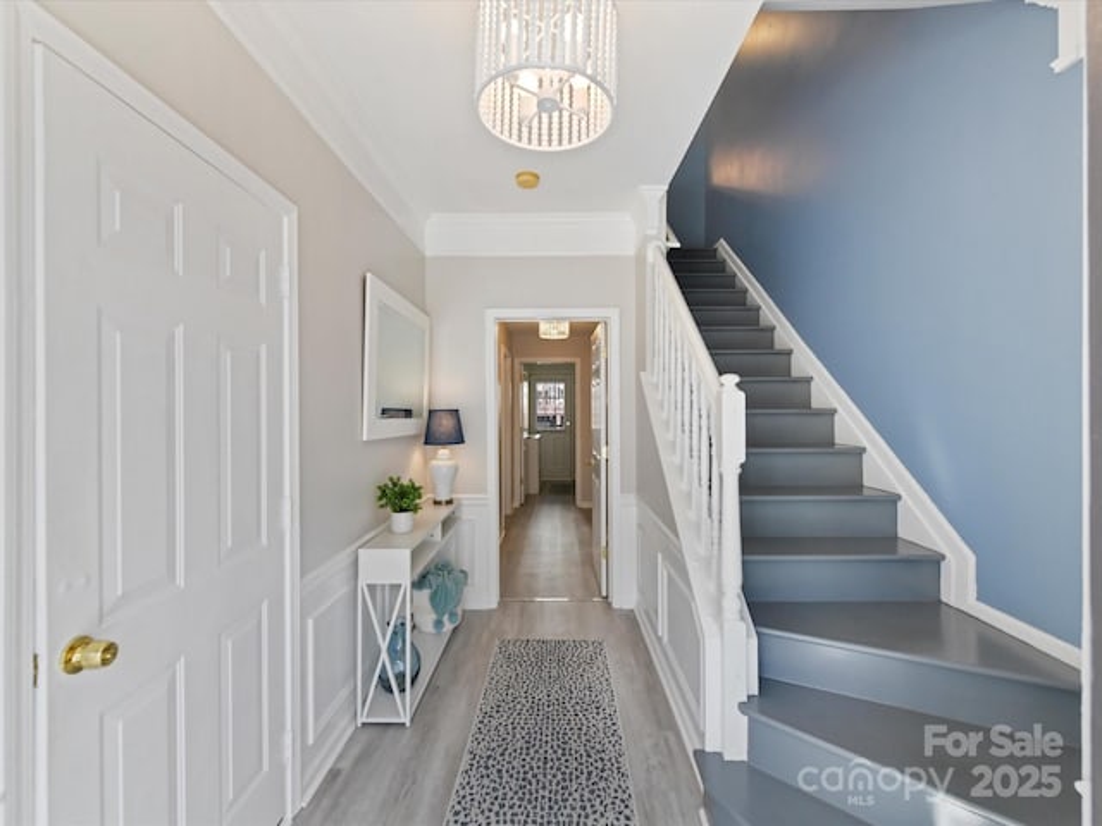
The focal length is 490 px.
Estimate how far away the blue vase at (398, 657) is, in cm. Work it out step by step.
Endpoints: (411, 626), (391, 693)
Physical size ≈ 32.3 cm
Size in pixels = √((411 - 391)² + (693 - 626)²) = 70 px
Distance from the camera = focal length · physical size / size in pixels = 490 · 32.3 / 70 = 226.1 cm
